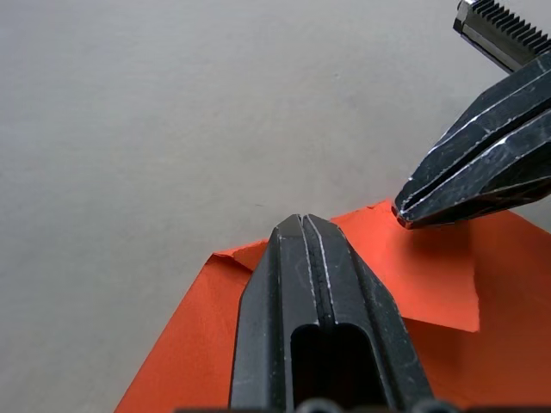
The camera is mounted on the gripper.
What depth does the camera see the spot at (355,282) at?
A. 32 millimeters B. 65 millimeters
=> B. 65 millimeters
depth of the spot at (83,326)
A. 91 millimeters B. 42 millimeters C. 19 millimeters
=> A. 91 millimeters
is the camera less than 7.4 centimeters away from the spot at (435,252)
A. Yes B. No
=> B. No
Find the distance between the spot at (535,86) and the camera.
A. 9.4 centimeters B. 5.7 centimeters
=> A. 9.4 centimeters
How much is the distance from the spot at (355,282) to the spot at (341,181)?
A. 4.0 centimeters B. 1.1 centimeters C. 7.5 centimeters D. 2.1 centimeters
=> C. 7.5 centimeters
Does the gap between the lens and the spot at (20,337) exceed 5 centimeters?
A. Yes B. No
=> A. Yes
